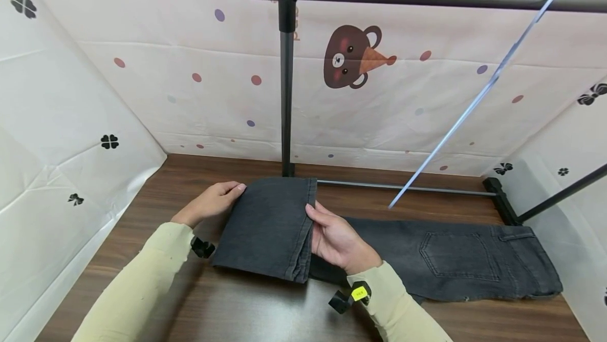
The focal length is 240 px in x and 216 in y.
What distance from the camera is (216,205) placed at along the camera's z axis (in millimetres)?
459

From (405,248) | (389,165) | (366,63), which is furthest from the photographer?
(389,165)

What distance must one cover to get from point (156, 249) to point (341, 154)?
19.22 inches

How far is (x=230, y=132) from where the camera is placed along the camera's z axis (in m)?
0.61

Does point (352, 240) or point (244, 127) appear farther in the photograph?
point (244, 127)

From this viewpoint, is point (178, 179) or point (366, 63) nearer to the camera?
point (366, 63)

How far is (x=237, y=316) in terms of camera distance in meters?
0.44

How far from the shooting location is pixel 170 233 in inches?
15.51

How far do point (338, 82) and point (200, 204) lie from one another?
370mm

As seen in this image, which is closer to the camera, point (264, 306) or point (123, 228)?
point (264, 306)

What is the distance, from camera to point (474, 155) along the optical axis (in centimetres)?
63.5

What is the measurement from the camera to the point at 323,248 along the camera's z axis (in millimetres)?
401

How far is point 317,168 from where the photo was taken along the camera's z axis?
0.71 m

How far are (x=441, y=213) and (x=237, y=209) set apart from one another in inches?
19.95

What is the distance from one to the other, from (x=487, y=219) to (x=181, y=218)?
703 mm

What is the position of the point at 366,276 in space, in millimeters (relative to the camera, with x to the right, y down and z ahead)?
(96, 178, 358)

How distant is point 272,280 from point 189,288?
0.550 ft

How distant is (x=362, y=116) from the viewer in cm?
53.5

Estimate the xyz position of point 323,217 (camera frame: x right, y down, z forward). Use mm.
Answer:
(34, 86, 396)

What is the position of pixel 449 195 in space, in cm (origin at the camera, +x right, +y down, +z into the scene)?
(41.1, 7.7, 67.0)

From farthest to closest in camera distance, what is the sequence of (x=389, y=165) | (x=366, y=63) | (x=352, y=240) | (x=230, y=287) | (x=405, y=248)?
1. (x=389, y=165)
2. (x=405, y=248)
3. (x=230, y=287)
4. (x=366, y=63)
5. (x=352, y=240)

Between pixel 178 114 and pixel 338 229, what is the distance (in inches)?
18.61

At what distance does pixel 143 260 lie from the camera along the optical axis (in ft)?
1.20
